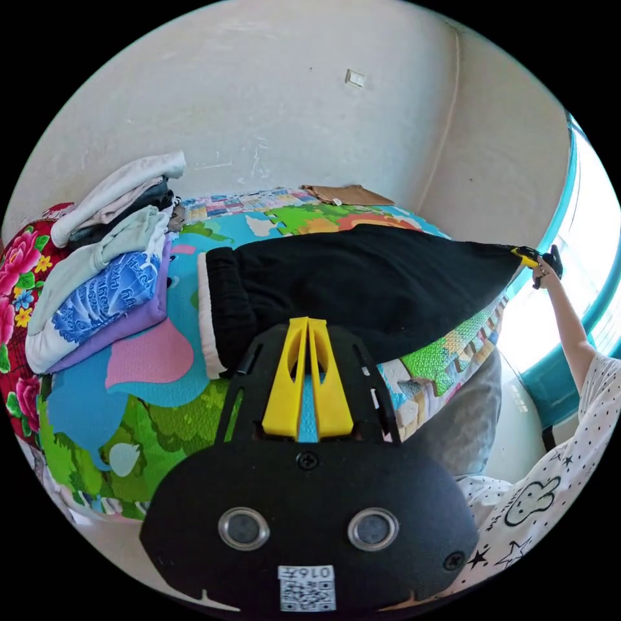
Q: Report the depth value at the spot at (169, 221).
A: approximately 45 cm
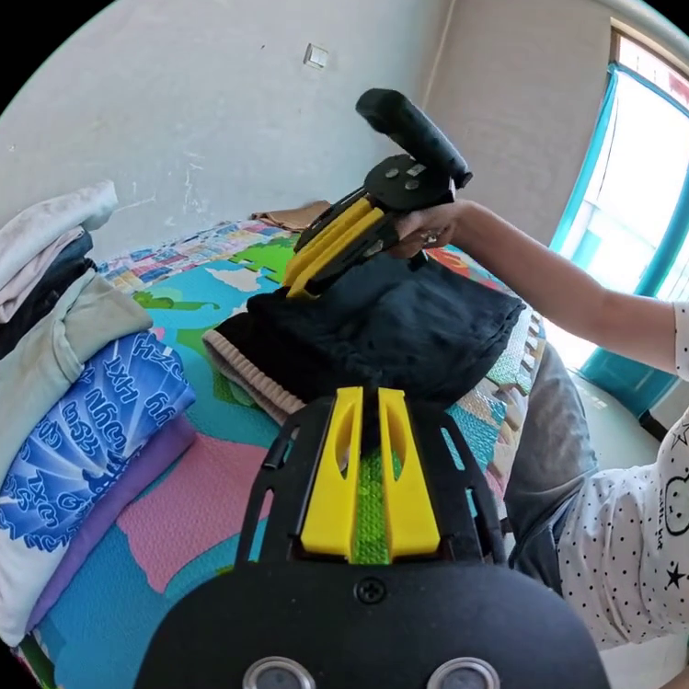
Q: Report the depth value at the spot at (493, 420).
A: approximately 33 cm
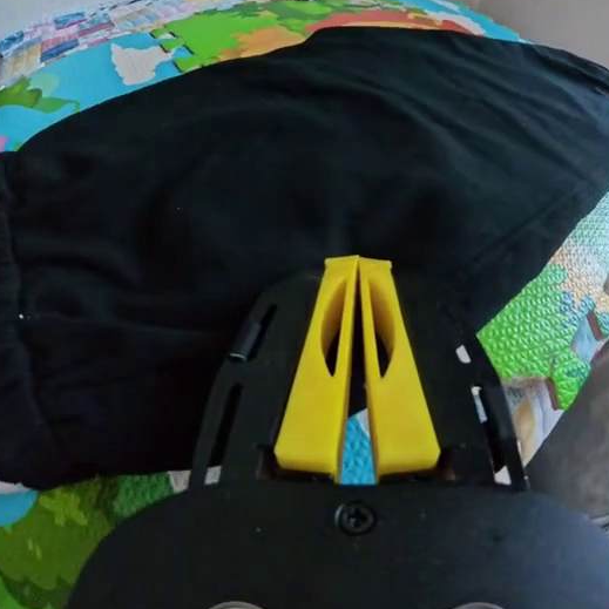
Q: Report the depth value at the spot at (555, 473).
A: approximately 38 cm
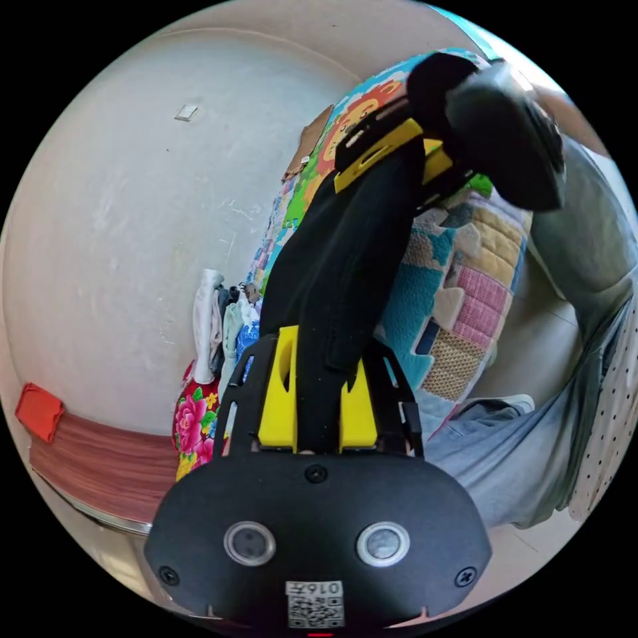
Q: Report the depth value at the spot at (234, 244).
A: approximately 108 cm
